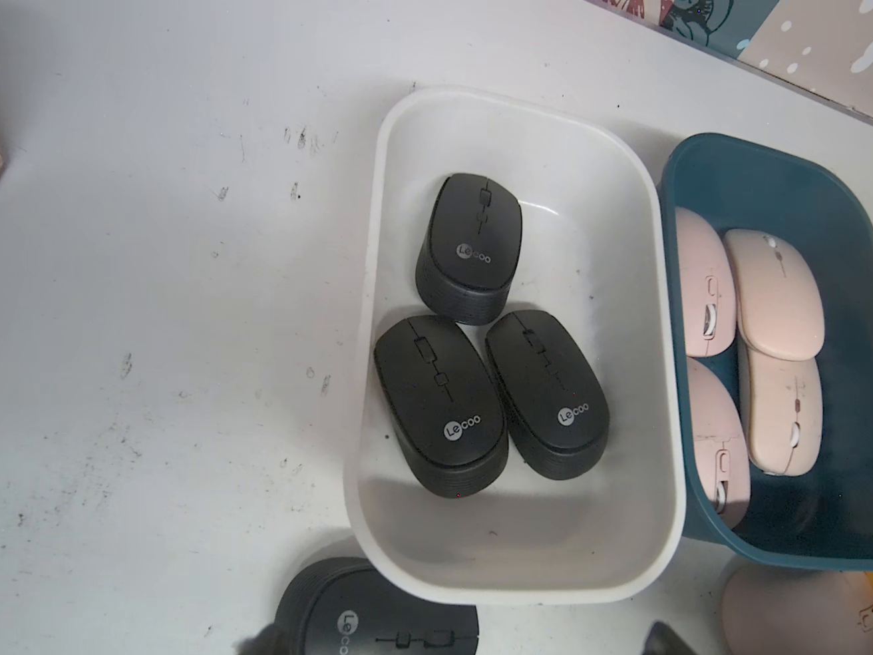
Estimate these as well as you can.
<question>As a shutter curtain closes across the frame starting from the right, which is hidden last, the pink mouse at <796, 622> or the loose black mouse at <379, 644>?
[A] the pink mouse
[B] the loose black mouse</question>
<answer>[B]</answer>
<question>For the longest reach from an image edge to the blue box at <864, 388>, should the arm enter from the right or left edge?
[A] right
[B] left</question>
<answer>[B]</answer>
